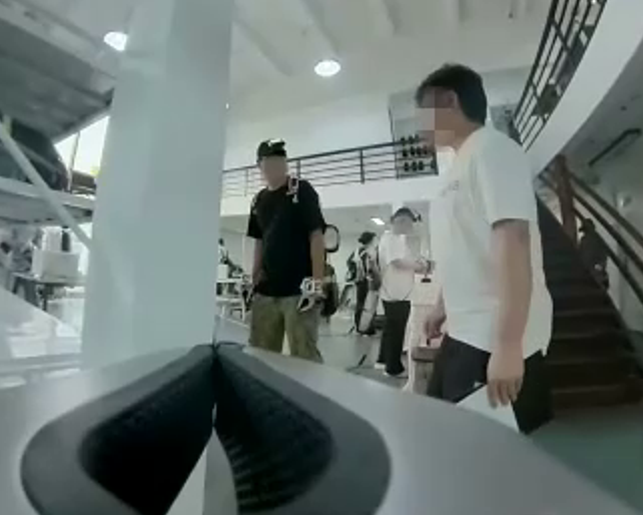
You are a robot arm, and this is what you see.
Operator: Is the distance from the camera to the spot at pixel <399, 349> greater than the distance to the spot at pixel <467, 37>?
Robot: no
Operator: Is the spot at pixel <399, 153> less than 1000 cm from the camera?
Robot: yes
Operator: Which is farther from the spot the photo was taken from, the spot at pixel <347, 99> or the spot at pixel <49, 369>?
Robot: the spot at pixel <347, 99>
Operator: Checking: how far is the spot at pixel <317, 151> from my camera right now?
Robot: around 598 cm
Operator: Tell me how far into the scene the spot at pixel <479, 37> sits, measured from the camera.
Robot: around 489 cm
